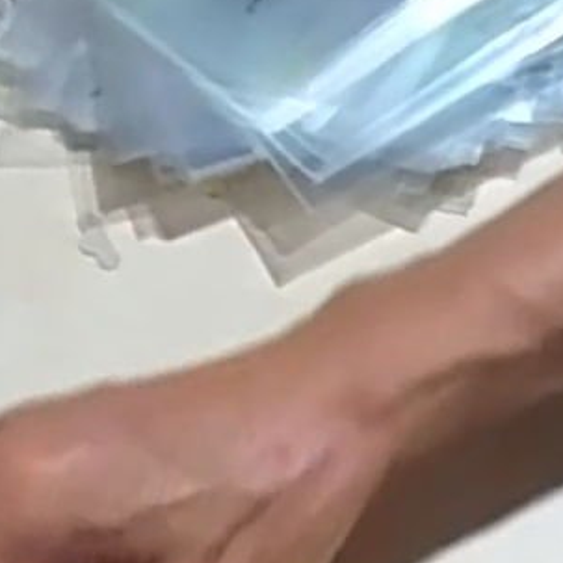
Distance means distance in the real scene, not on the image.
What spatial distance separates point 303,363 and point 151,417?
0.041 metres

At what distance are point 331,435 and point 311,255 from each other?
0.142m

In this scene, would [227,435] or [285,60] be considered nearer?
[227,435]

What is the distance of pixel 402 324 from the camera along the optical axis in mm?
314

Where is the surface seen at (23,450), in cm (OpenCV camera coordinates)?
(-5.8, 3.8, 29.0)

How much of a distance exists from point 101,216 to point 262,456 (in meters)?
0.183

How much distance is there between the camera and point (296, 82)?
0.441m

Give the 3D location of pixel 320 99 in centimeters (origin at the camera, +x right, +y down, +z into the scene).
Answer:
(1.4, -6.4, 43.5)

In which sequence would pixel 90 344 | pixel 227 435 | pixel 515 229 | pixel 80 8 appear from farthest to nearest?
1. pixel 80 8
2. pixel 90 344
3. pixel 515 229
4. pixel 227 435

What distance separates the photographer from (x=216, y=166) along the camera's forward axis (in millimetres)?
431

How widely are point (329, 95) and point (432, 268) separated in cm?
12.7

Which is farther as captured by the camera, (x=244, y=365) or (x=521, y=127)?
(x=521, y=127)

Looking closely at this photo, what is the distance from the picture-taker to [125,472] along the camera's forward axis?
283 millimetres

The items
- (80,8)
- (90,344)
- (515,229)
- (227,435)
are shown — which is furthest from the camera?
(80,8)

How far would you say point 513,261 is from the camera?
32.2 cm

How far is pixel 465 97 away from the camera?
436mm

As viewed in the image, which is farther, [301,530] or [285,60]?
[285,60]

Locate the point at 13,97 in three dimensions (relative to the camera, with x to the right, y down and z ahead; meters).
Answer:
(-0.105, -0.072, 0.491)

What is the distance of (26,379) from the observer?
0.419m

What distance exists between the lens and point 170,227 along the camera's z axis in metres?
0.446

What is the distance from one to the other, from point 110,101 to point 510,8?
0.501ft

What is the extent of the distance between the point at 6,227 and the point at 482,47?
18.4 cm

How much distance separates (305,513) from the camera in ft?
0.979
